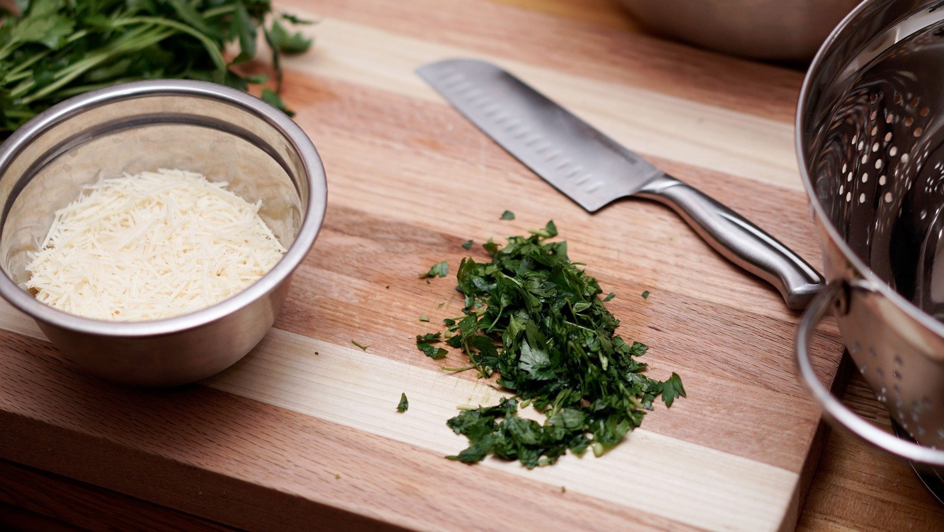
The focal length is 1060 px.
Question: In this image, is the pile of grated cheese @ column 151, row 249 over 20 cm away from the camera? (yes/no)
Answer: Yes.

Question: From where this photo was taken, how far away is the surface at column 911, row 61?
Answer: 56.5 cm.

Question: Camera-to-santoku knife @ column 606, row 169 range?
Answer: 63.0 cm.

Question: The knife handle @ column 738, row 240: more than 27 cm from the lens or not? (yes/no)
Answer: Yes.

